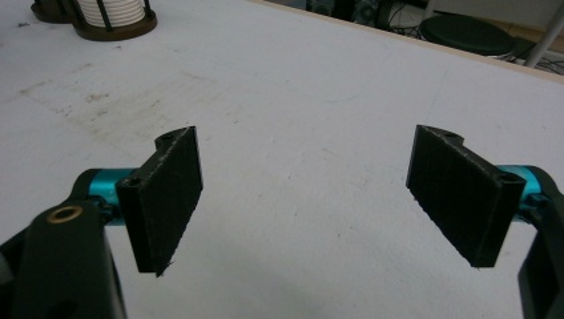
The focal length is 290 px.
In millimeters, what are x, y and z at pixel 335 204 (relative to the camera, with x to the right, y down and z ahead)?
(38, 32, 204)

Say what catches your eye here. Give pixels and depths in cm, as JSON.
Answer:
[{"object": "cup holder", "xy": [113, 20], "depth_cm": 37.6}]

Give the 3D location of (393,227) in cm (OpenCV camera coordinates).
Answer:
(7.4, 4.6, 19.2)

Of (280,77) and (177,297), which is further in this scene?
(280,77)

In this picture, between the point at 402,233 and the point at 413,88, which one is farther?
the point at 413,88

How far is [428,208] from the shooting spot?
0.100m

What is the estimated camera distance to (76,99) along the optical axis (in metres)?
0.284

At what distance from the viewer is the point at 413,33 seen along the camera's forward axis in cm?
186.4

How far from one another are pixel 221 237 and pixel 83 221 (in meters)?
0.126

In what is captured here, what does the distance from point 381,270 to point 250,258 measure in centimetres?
7.8

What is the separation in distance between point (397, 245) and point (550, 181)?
115 mm

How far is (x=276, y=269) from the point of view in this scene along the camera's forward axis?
0.557 feet

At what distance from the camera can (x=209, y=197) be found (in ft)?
0.672

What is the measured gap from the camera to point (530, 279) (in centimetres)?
6.7

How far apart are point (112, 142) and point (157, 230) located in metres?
0.198

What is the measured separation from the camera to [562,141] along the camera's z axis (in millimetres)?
262

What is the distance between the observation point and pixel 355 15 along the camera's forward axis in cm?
163.4

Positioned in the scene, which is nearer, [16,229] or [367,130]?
[16,229]
